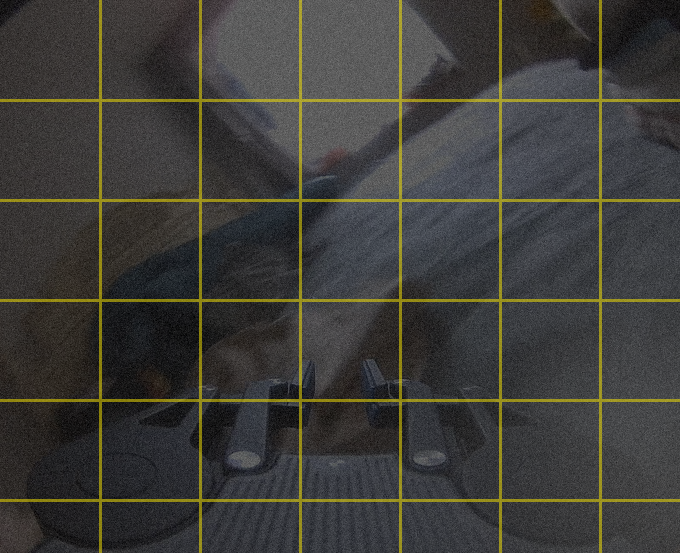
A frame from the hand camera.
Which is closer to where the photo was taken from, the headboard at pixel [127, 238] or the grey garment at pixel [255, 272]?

The grey garment.

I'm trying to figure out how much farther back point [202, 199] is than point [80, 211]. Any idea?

~584 mm.

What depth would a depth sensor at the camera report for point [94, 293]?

~1127 mm.

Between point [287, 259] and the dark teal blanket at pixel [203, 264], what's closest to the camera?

Point [287, 259].

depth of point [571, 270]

~167 mm.

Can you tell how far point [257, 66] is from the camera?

~2107 mm.

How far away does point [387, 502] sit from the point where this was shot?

~46 mm.

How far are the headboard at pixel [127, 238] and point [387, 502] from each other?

~1725 mm.

